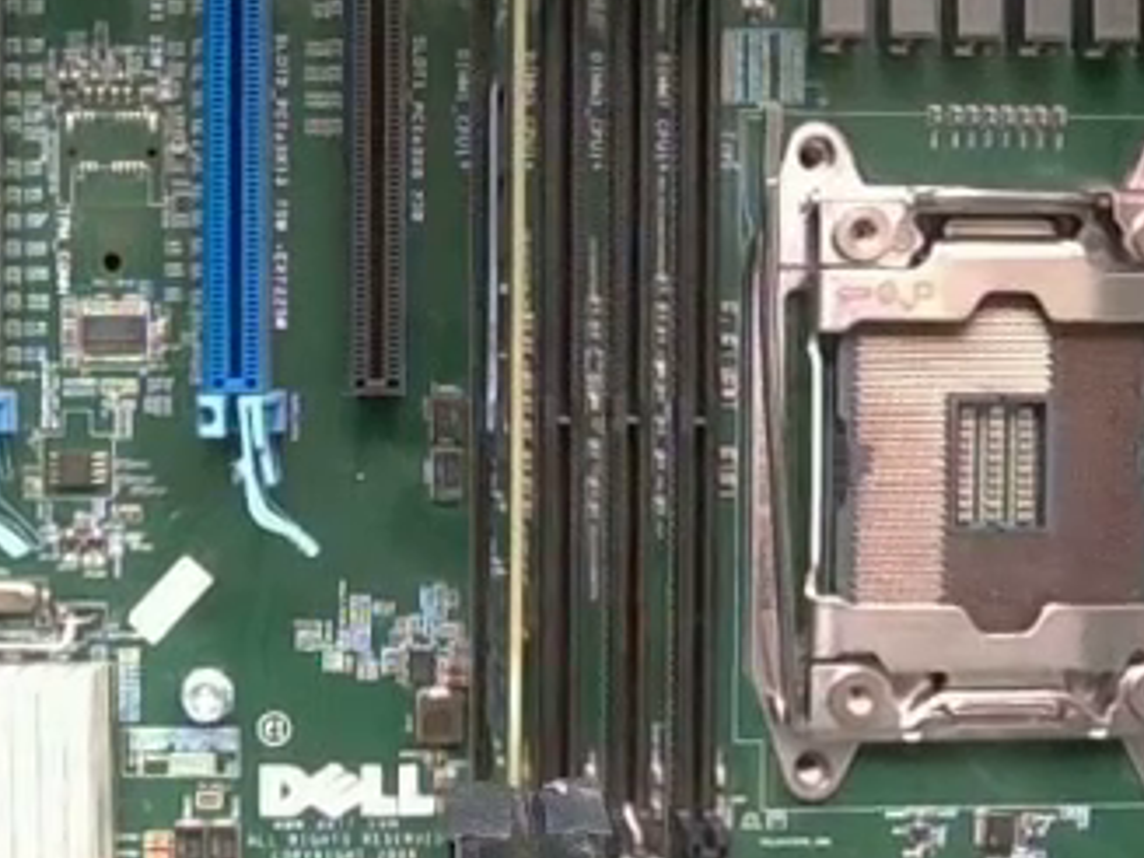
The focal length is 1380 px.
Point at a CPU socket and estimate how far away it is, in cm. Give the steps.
Location: (995, 383)
Edge pixels: (993, 192), (999, 742)
Apparent size = √((999 - 993)² + (742 - 192)²) = 550 px
Physical size ≈ 8.4 cm
Distance from the camera = focal length · physical size / apparent size = 1380 · 8.4 / 550 = 21.1 cm
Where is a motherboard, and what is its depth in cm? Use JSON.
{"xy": [288, 436], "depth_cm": 20.9}
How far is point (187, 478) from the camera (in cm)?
20.9
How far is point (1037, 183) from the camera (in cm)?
21.2
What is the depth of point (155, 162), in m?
0.208
